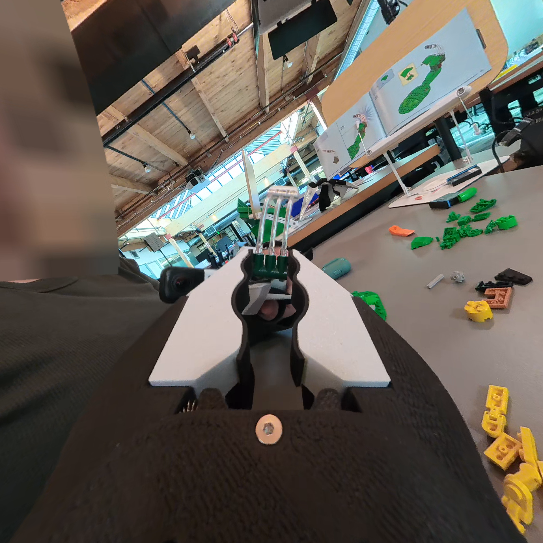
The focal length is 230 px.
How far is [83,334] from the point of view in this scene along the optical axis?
0.768 feet

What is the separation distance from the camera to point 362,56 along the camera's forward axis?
1.823 ft

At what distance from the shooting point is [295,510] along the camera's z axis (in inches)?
1.56

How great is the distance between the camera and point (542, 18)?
297.3cm

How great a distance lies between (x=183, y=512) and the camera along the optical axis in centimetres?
4.0

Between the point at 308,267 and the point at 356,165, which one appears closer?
the point at 308,267

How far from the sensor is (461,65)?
449 millimetres

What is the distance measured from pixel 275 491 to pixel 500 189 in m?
0.52

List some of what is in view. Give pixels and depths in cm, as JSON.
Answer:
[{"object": "curved rods", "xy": [274, 223], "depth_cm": 14.8}, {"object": "ceiling", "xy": [176, 117], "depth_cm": 436.0}, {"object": "table", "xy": [411, 293], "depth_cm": 27.0}]

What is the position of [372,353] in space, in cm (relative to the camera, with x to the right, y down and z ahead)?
(3.1, 2.6, 7.1)

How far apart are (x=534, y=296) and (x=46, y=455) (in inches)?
15.22

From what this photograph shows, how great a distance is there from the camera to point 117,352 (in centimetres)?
23.6

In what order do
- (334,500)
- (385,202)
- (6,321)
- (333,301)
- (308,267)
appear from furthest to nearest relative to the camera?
(385,202)
(6,321)
(308,267)
(333,301)
(334,500)

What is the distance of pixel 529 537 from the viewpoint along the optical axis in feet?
0.30

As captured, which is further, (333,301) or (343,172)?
(343,172)

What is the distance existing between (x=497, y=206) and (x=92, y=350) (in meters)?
0.54

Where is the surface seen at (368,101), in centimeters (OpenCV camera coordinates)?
(24.2, -42.3, 56.7)

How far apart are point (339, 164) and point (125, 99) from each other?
4125mm
